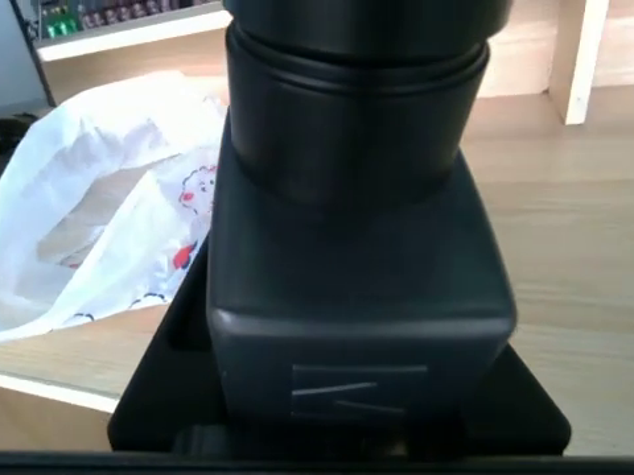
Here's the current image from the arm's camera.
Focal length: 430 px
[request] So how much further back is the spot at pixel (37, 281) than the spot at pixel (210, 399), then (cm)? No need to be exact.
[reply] Close to 32cm.
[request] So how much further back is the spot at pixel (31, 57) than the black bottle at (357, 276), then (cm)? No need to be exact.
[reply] Close to 53cm.
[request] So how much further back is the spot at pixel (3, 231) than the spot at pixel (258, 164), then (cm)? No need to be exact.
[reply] Close to 33cm.
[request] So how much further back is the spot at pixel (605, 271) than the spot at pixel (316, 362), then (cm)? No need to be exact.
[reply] Close to 26cm.
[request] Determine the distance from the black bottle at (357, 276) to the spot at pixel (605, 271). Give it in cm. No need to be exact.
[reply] My estimate is 33cm.
